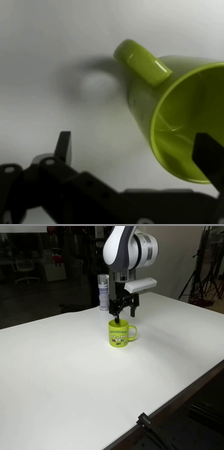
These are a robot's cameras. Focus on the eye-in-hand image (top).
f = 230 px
is the handle near (142, 62) thinner than 3.2 cm across
Answer:
yes
If you measured the handle near (142, 62) with a tape, what would you get along its longest side?
Answer:
Looks like 4.5 cm.
